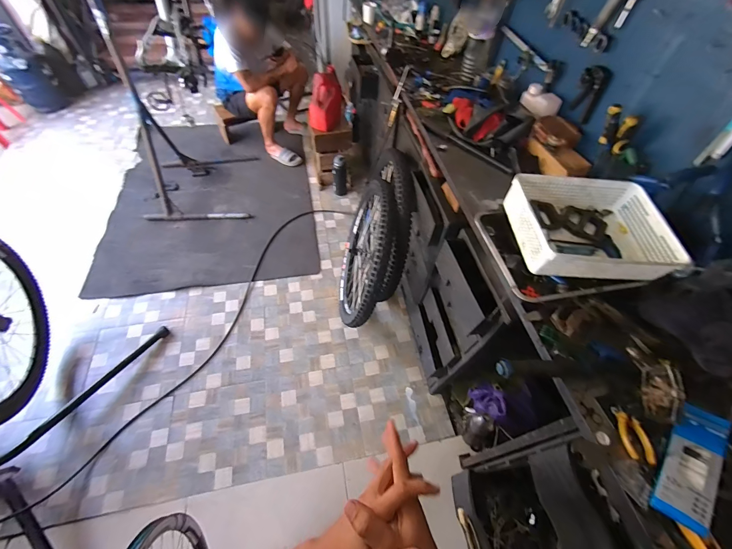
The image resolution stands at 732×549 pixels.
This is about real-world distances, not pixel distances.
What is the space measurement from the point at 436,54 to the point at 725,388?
1698 millimetres

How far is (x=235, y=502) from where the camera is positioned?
1.21 m

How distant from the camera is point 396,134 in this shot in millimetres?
1618

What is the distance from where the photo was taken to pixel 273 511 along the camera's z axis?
1.22 meters

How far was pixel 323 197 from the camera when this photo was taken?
2207 mm

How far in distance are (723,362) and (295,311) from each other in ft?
5.04

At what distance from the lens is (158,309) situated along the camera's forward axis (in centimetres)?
166.0

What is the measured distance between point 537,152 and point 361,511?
115.0cm

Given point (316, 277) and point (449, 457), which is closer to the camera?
point (449, 457)

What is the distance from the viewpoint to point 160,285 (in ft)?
5.72

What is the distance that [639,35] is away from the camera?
0.81 metres

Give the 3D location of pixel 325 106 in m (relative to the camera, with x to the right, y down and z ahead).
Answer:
(-0.236, -0.977, 1.865)

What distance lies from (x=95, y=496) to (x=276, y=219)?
152.8 cm

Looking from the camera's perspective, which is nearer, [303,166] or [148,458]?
[148,458]

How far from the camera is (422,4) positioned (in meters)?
1.80

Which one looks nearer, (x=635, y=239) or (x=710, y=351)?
(x=710, y=351)

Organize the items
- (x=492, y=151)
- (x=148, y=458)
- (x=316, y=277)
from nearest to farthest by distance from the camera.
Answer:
1. (x=492, y=151)
2. (x=148, y=458)
3. (x=316, y=277)

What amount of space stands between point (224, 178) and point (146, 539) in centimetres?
214.8

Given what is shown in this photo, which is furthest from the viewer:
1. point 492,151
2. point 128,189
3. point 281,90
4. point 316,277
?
point 281,90

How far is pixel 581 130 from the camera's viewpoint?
3.299 ft

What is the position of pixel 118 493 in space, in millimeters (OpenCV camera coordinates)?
(-936, 828, 1212)

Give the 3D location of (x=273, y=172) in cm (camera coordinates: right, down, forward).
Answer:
(-67.4, -74.7, 234.2)

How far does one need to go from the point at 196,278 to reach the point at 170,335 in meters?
0.34
